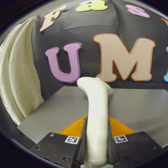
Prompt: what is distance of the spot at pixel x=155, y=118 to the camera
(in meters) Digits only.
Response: 0.104

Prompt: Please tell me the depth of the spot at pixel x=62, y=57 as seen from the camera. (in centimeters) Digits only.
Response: 46.1

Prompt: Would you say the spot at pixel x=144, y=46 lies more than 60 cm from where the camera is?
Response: no

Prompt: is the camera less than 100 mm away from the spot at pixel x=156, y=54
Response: no

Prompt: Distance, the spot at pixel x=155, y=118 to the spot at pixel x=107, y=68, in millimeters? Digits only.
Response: 363

